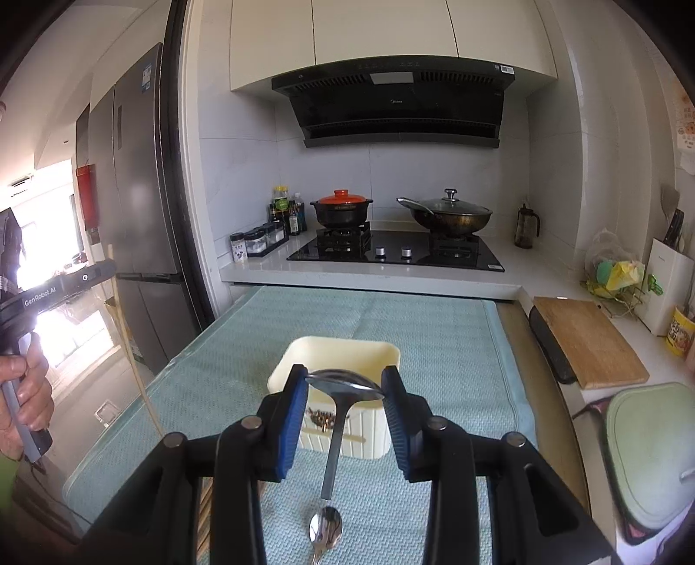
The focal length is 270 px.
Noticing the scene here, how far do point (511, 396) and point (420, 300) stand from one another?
0.386m

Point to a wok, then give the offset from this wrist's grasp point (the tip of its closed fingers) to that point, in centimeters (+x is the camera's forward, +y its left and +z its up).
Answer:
[448, 215], offset (66.4, -33.9, 31.3)

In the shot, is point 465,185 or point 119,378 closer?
point 465,185

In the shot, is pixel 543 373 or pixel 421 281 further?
pixel 421 281

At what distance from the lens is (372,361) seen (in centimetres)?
38.2

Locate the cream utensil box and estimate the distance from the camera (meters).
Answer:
[343, 352], 0.401 meters

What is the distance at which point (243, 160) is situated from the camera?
97.2 centimetres

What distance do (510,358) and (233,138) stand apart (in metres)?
1.188

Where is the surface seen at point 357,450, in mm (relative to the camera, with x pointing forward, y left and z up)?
(326, -20, -205)

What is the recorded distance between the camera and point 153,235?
0.888 metres

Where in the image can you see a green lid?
[652, 456]

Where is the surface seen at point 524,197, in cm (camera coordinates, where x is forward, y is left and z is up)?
(97.9, -85.5, 48.9)

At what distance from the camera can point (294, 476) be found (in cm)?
31.3

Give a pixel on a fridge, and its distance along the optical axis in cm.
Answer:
[135, 209], 86.0 cm

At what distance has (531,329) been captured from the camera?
1.802 ft

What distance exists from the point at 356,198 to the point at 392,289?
0.423 m

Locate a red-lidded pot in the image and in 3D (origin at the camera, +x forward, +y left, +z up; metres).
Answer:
(341,209), at (0.948, 0.007, 0.338)

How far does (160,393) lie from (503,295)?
0.912 metres

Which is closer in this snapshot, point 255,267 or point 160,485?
point 160,485

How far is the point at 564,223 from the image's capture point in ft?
2.194

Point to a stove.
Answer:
(395, 252)

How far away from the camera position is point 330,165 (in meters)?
1.193

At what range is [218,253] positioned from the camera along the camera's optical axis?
91.3 centimetres
